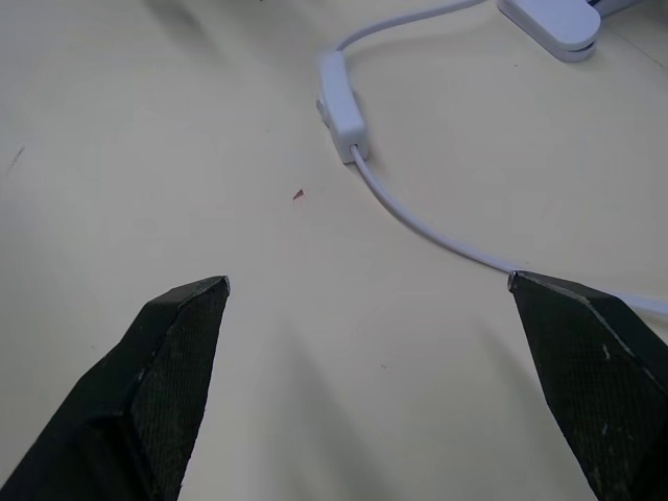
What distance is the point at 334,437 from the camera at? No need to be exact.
~6 inches.
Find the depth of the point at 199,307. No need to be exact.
~3 inches.
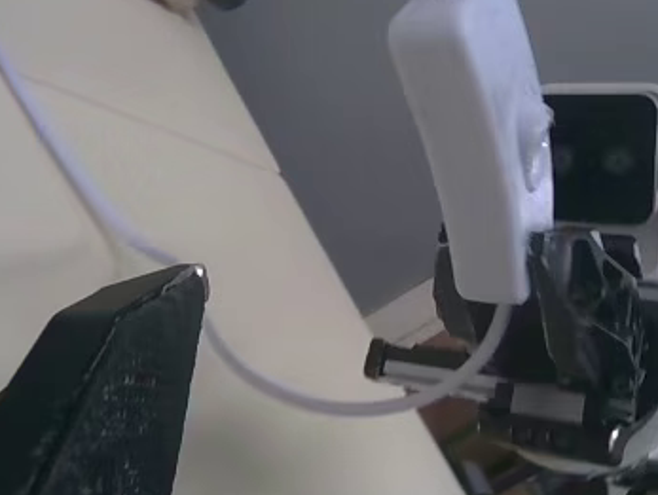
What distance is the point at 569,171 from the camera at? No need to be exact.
~9 inches.
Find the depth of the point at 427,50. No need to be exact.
~4 inches.
